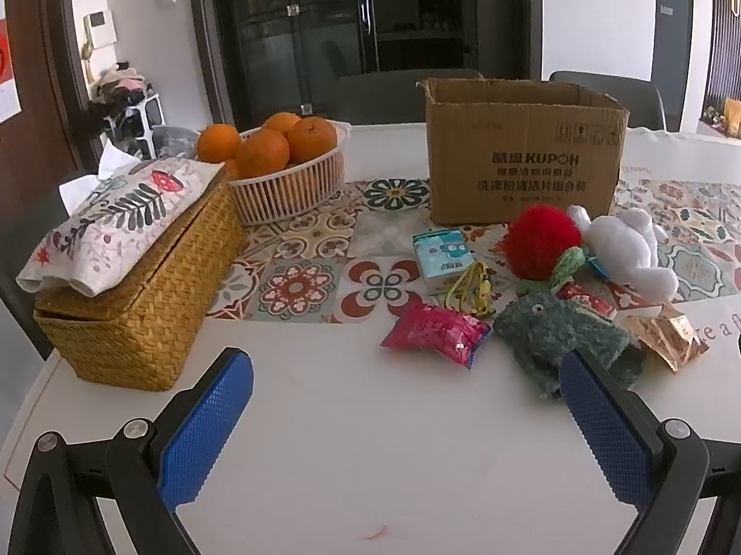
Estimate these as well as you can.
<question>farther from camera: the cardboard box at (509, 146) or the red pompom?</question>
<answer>the cardboard box</answer>
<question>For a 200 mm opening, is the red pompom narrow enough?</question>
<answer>yes</answer>
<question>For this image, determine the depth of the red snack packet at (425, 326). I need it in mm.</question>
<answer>291 mm</answer>
